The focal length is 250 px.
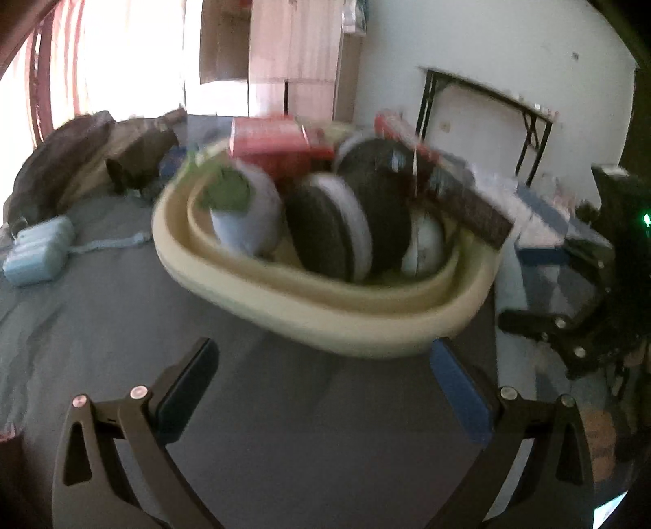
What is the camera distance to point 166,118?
383 mm

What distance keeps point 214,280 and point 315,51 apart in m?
1.90

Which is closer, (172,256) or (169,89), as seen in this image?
(172,256)

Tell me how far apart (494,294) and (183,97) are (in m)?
2.30

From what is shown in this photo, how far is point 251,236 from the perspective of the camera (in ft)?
0.41

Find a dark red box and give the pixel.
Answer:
[468, 204]

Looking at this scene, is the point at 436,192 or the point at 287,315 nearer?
the point at 287,315

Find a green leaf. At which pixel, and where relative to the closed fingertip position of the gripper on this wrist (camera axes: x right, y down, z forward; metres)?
(244, 208), offset (-0.037, -0.063, -0.015)

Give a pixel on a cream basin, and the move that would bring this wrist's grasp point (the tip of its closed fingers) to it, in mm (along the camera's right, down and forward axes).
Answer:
[326,322], offset (2, -11, -25)

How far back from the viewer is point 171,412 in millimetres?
59

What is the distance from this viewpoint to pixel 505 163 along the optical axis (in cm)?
158.9

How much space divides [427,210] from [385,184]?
1.28 inches

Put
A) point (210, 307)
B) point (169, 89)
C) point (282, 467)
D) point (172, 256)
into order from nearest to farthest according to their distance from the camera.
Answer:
point (282, 467) → point (172, 256) → point (210, 307) → point (169, 89)

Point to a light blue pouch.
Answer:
(39,254)

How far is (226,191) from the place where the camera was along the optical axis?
112mm

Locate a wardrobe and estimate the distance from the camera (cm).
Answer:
[301,61], 134.9 cm

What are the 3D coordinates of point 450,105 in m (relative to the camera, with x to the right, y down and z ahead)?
(1.037, -1.313, 1.526)

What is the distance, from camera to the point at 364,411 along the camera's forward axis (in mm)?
115

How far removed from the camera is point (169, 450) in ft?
0.28

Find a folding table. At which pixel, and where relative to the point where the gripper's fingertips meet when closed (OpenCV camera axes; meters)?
[492,91], offset (1.084, -1.157, 0.889)

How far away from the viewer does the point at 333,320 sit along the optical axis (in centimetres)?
10.6

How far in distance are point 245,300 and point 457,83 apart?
6.615 feet

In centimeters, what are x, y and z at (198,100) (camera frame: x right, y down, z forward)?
(-105.8, -142.4, 159.9)
